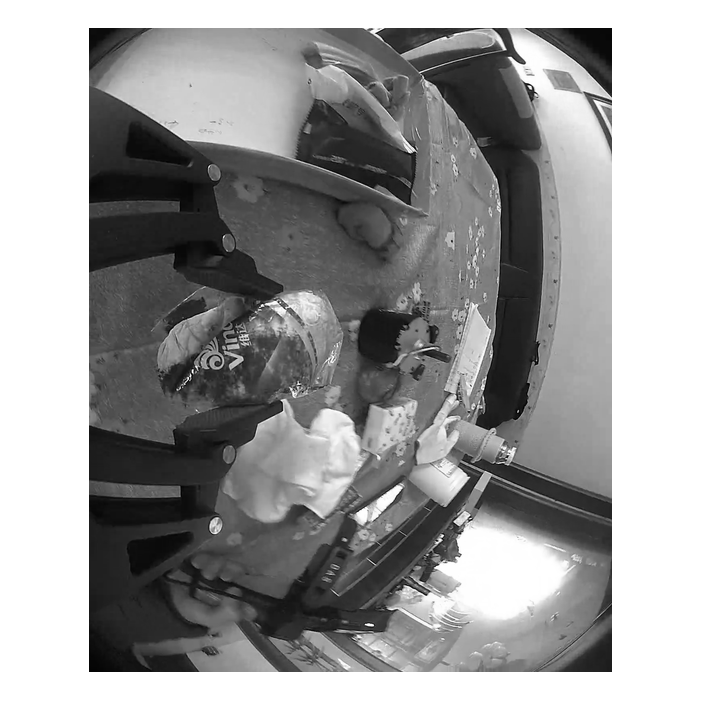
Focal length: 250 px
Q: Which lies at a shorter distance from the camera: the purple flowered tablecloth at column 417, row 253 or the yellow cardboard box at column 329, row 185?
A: the yellow cardboard box
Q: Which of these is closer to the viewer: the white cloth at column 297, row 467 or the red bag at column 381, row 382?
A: the white cloth
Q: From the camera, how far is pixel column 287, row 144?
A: 137 mm
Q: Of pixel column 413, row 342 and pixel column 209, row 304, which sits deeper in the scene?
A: pixel column 413, row 342
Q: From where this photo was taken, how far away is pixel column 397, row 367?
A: 225 mm
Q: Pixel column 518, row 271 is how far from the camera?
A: 1111 mm
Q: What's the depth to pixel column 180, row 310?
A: 101 mm
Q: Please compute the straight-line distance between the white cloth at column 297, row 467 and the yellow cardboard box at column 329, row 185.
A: 211 mm
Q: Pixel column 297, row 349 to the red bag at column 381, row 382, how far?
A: 151 mm
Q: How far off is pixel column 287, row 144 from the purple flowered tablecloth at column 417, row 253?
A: 198 mm
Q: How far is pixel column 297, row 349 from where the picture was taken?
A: 110 mm
